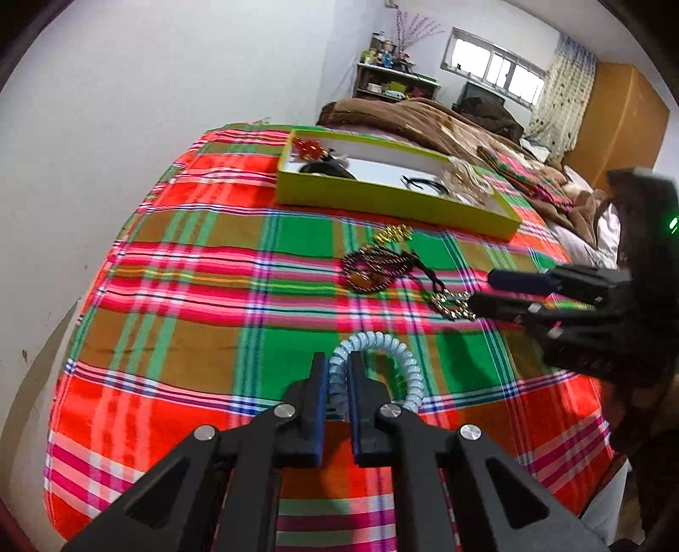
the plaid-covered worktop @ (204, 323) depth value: 140 mm
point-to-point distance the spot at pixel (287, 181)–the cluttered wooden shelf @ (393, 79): 2447 mm
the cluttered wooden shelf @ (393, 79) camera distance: 1730 mm
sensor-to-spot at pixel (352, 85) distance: 1739 mm
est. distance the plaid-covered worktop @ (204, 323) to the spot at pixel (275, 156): 251 mm
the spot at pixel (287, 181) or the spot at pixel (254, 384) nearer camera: the spot at pixel (254, 384)
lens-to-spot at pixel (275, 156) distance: 299 mm
